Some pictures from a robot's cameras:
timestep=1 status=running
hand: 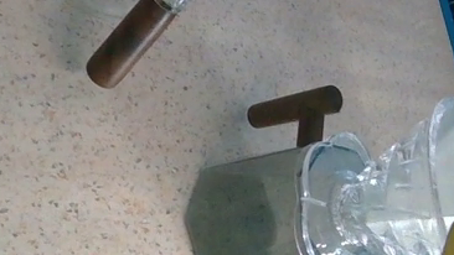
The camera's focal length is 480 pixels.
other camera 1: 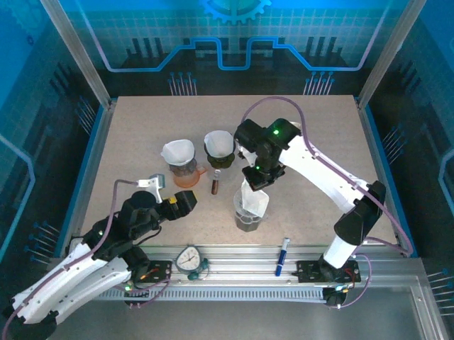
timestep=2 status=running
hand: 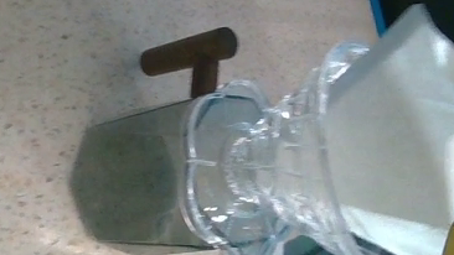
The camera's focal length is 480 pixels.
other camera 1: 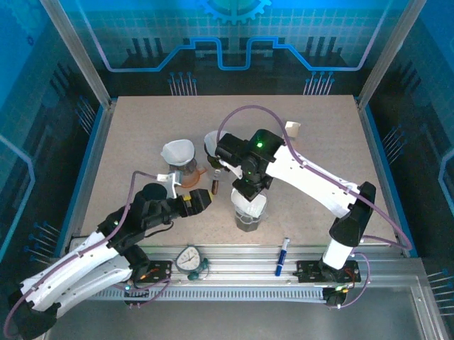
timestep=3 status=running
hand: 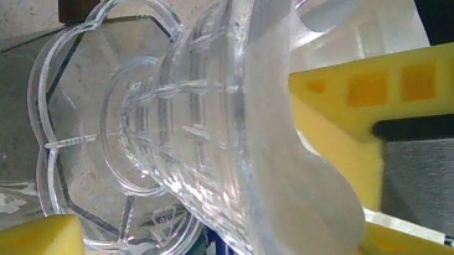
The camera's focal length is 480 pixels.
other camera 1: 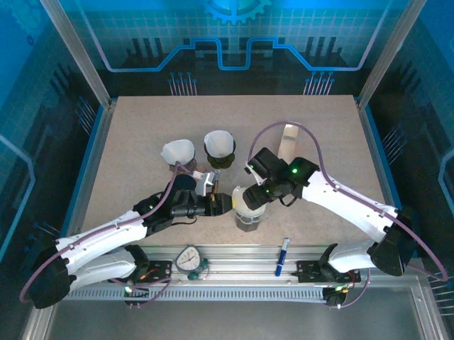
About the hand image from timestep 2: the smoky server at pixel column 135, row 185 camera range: 26 centimeters
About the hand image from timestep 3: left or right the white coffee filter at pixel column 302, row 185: Right
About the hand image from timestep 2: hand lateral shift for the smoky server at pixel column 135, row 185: Left: 4 centimeters
